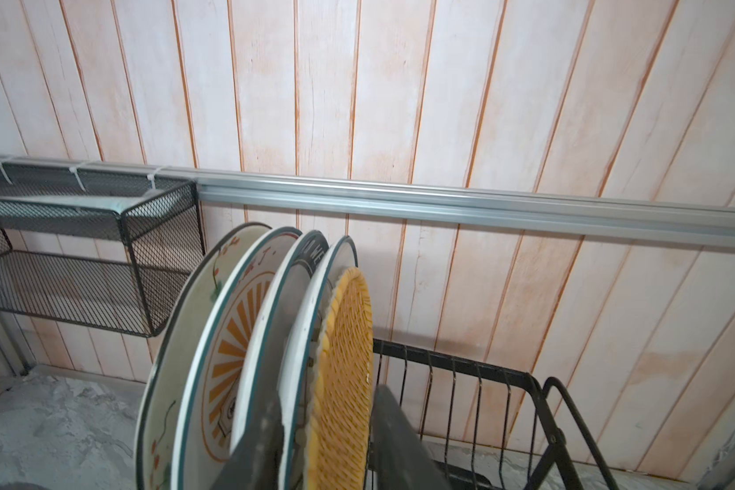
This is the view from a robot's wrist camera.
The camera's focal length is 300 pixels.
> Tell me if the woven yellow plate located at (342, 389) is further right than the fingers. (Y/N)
Y
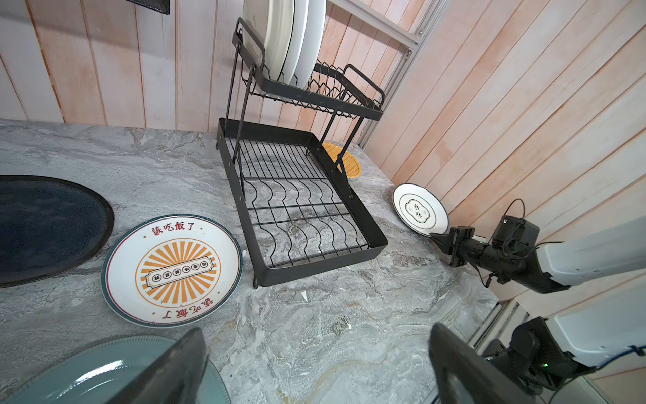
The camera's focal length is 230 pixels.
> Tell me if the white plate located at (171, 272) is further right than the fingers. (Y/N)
N
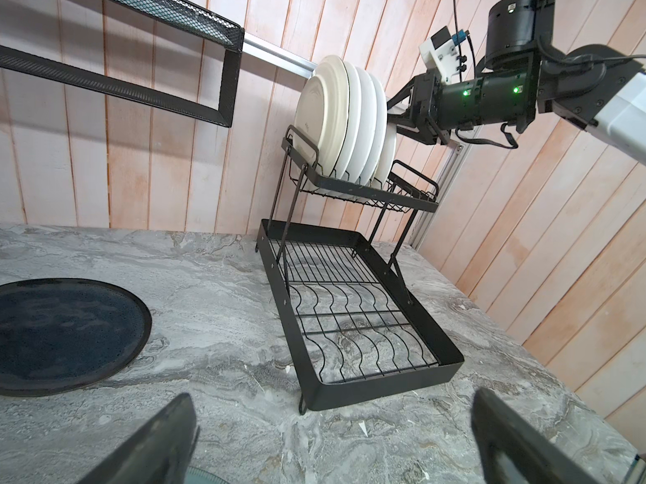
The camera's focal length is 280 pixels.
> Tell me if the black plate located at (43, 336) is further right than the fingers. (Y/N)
N
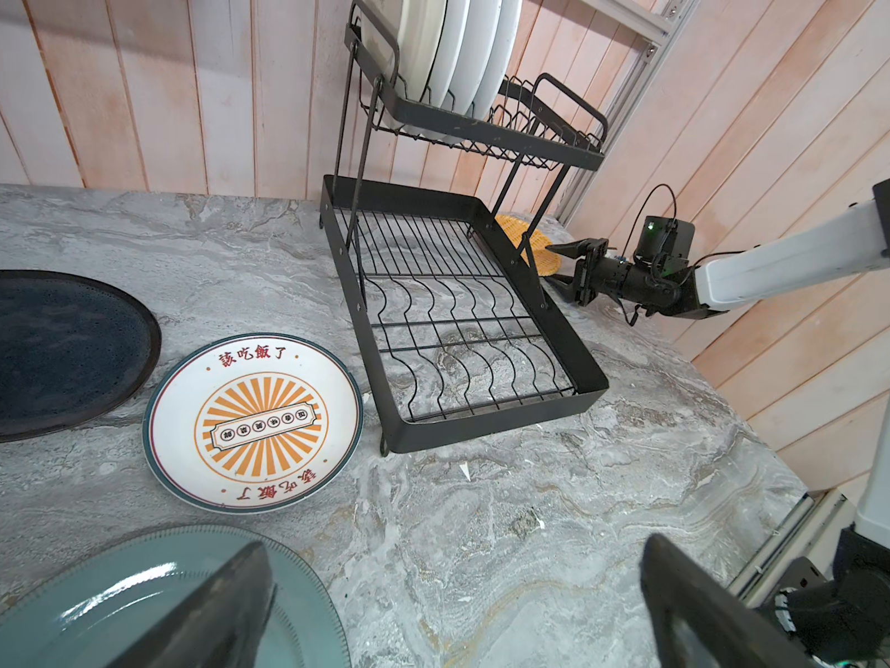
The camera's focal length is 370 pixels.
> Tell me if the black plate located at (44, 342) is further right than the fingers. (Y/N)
N
